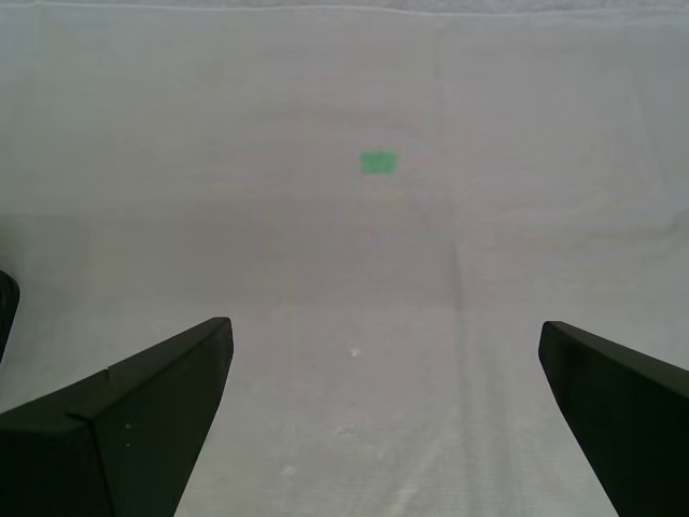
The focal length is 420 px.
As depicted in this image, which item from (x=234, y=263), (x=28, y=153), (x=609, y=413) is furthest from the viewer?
(x=28, y=153)

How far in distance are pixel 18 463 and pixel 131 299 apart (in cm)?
26.9

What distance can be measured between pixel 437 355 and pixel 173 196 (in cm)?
22.9

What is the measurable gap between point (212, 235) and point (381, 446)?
0.616ft

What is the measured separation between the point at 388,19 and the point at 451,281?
0.856ft

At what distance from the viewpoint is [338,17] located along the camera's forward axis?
0.389m

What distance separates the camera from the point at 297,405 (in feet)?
0.864

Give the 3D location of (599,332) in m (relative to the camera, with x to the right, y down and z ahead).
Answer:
(0.172, 0.050, 0.284)

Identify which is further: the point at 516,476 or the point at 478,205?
the point at 478,205

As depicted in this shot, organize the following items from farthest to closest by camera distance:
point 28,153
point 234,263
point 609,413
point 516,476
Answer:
point 28,153 > point 234,263 > point 516,476 > point 609,413

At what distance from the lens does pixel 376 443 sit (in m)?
0.257

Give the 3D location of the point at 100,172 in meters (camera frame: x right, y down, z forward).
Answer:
(-0.199, -0.069, 0.327)

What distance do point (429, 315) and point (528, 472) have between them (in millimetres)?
113

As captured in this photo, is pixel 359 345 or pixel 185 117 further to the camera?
pixel 185 117

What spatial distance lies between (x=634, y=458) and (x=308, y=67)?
0.370m

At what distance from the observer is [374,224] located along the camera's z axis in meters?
0.311

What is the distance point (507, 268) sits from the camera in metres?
0.299

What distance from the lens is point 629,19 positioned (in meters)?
0.387

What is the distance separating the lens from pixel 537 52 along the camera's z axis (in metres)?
0.373

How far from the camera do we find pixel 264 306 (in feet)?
0.942

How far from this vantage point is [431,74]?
364mm

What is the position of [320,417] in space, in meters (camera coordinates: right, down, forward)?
(-0.019, 0.099, 0.261)

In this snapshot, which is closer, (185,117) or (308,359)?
(308,359)
